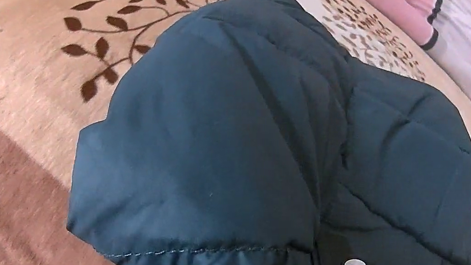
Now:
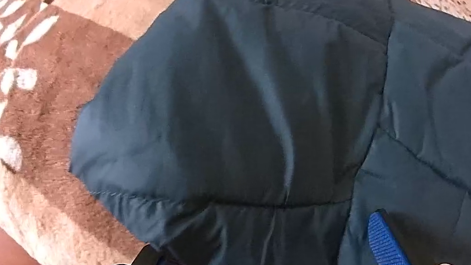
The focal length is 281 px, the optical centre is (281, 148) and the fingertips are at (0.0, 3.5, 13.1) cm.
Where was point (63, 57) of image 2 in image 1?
out of view
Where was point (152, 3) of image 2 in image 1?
[52, 103]
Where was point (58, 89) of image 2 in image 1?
out of view
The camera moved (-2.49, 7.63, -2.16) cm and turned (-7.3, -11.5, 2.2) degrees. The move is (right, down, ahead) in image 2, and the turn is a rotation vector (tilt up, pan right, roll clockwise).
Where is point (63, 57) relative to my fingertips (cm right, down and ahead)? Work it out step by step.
In image 1: out of view, so can't triangulate
Depth by eye ≈ 15.7 cm
Right of the camera ≈ -16.6 cm
Down from the camera ≈ -6.9 cm
Offset = (right, down, depth) - fingertips = (-16.6, -6.9, 15.7) - (0.0, 3.5, 13.1) = (-16.6, -10.4, 2.6) cm
Would closing now pinch that exact spot? no
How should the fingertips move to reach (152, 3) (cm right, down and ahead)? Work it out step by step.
In image 1: (52, 103)
Lens distortion: too large to triangulate
Depth by eye ≈ 20.3 cm
Right of the camera ≈ -11.4 cm
Down from the camera ≈ -12.6 cm
Offset = (right, down, depth) - fingertips = (-11.4, -12.6, 20.3) - (0.0, 3.5, 13.1) = (-11.4, -16.1, 7.2) cm
Would closing now pinch that exact spot? no
